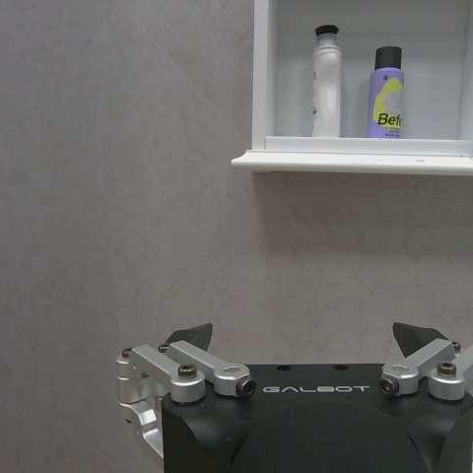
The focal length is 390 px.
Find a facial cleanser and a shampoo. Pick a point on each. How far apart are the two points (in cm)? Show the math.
Facial cleanser: pixel (326, 81), depth: about 50.9 cm
Shampoo: pixel (389, 91), depth: about 49.6 cm
Gap in the image plane: about 8.1 cm
Depth gap = 50.9 - 49.6 = 1.3 cm
Total distance = sqrt(gap in the image plane^2 + depth gap^2) = sqrt(8.1^2 + 1.3^2) = 8.2 cm
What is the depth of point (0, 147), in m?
0.65
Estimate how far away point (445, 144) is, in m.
0.46
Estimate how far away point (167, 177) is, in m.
0.62
